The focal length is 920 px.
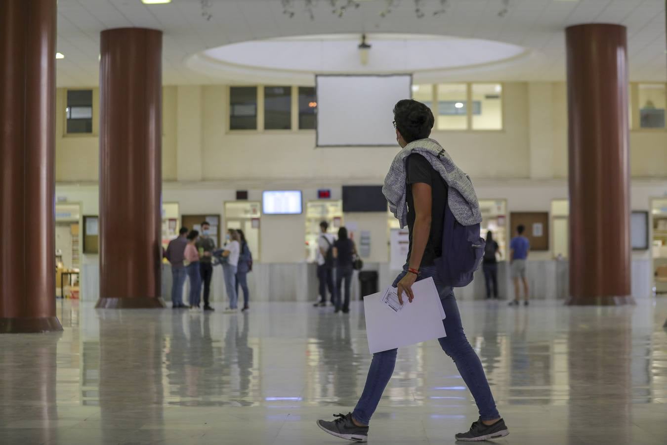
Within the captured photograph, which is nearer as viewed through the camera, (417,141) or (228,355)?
(417,141)

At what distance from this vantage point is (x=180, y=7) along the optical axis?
641 inches

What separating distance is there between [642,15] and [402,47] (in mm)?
7818

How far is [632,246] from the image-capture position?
77.8 ft

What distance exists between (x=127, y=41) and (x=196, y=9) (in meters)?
1.73

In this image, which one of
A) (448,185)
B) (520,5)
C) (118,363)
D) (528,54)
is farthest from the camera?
(528,54)

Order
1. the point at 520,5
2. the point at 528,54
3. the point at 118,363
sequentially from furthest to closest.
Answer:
the point at 528,54 → the point at 520,5 → the point at 118,363

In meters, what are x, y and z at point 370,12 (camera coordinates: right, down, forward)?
(0.67, -3.85, 16.91)

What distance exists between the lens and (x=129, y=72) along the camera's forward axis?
17219mm

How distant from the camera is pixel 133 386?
5836 millimetres

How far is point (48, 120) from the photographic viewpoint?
10617 mm

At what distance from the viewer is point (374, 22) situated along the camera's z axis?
17.6 meters

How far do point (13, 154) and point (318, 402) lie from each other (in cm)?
650

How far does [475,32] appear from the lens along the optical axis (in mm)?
18203

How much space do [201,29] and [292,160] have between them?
6.74 m

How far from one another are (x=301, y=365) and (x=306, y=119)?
17667 mm

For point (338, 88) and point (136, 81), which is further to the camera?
point (338, 88)

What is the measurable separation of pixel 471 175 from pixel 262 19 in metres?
8.81

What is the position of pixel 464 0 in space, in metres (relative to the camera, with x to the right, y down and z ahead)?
(2.27, -3.85, 16.02)

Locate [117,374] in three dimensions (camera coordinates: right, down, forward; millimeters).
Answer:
(-1526, 1075, 6535)

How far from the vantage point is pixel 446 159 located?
3.97 meters

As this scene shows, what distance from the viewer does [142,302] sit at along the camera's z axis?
17.0m

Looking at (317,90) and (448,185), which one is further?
(317,90)
